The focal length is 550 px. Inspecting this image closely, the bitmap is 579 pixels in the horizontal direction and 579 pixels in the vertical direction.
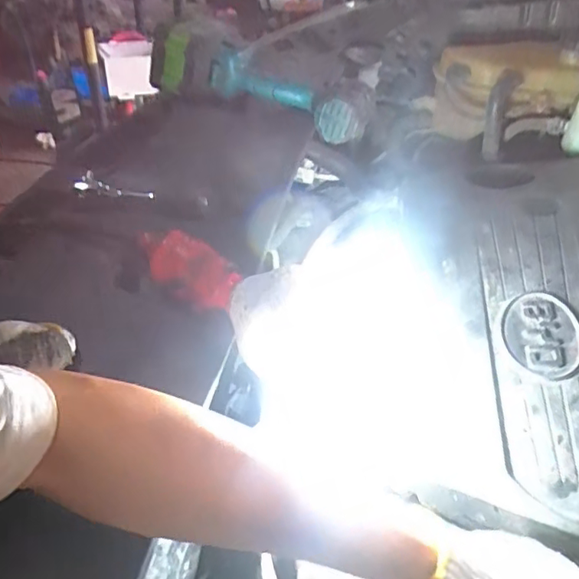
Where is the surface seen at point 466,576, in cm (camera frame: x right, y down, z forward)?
(9.3, 15.1, 29.2)

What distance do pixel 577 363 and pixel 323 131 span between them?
383 millimetres

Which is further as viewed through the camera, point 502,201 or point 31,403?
point 502,201

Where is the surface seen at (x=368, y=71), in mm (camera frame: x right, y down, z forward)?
(122, -334, 851)

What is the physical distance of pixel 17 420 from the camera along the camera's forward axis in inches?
9.64

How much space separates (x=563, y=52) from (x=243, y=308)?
2.278ft

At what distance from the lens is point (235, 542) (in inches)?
12.05

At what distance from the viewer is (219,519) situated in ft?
0.982

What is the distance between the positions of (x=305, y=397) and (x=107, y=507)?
0.727 ft

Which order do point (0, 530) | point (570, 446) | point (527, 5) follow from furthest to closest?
point (527, 5) → point (570, 446) → point (0, 530)

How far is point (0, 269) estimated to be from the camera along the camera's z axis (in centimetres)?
55.9

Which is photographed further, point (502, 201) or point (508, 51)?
point (508, 51)

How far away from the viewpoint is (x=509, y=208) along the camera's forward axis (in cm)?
67.9

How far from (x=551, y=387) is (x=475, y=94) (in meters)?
0.521

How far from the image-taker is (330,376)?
48.4 centimetres

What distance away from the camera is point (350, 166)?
1.026 metres

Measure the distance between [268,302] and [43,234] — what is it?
0.798 ft

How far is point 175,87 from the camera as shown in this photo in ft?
2.197

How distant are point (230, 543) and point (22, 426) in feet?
0.429

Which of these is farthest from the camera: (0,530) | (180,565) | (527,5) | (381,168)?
(381,168)

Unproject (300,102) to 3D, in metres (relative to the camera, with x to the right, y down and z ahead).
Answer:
(0.014, -0.234, 0.694)

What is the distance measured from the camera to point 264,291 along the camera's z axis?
1.333 feet

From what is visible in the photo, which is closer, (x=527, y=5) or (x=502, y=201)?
(x=502, y=201)
